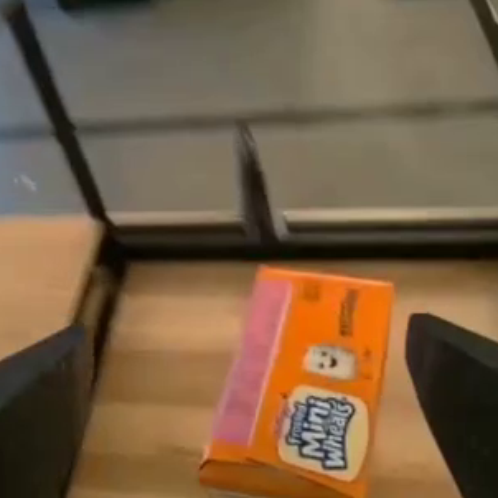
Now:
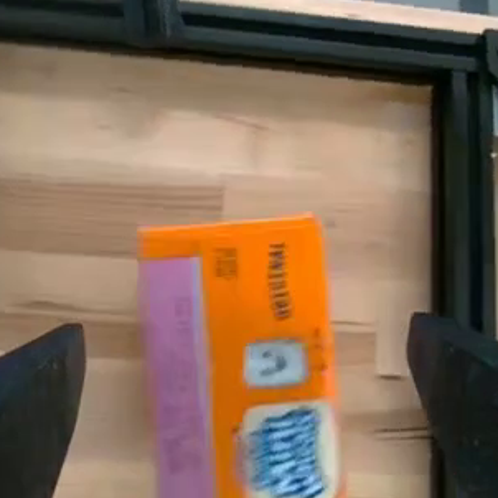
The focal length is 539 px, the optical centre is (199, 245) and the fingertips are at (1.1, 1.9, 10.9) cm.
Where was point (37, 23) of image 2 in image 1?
[186, 242]
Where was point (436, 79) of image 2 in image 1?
out of view
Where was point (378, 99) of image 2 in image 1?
[462, 275]
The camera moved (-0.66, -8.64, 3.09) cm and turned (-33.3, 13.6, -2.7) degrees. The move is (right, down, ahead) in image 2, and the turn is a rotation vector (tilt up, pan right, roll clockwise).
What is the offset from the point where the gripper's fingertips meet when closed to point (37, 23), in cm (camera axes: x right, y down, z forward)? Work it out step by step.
Match in image 1: (186, 242)
Lens distortion: small
With the camera's turn undone = (186, 242) rotated by (33.3, -13.6, 2.7) degrees = (43, -127)
Parallax in y = -127 − 23 = -150 px
Pixels from centre = -127 − 245 = -372 px
Depth = (focal length × move down − pixels from centre × move ahead) ÷ parallax = (539 × (-8.64) − (-372) × 3.09) ÷ (-150) = (-4656.96 − (-1149.48)) ÷ (-150) = -3507.48 ÷ (-150) = 23.4 cm
Right of the camera = (x − centre x) × depth ÷ focal length = (37 − 199) × 23.4 ÷ 539 = -7.0 cm
Down from the camera = (y − centre y) × depth ÷ focal length = (23 − 245) × 23.4 ÷ 539 = -9.6 cm
From the fingertips = (right, down, depth) − fingertips = (-7.0, -9.6, 23.4) − (1.1, 1.9, 10.9) = (-8.1, -11.5, 12.5) cm
Between the fingers? no
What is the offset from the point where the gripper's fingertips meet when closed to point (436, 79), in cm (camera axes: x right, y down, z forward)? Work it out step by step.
Match in image 1: out of view, so can't triangulate
Estimated depth ≈ 25.9 cm
Right of the camera = (x − centre x) × depth ÷ focal length = (436 − 199) × 25.9 ÷ 539 = 11.4 cm
Down from the camera = (y − centre y) × depth ÷ focal length = (79 − 245) × 25.9 ÷ 539 = -8.0 cm
From the fingertips = (right, down, depth) − fingertips = (11.4, -8.0, 25.9) − (1.1, 1.9, 10.9) = (10.3, -9.9, 15.0) cm
Between the fingers? no
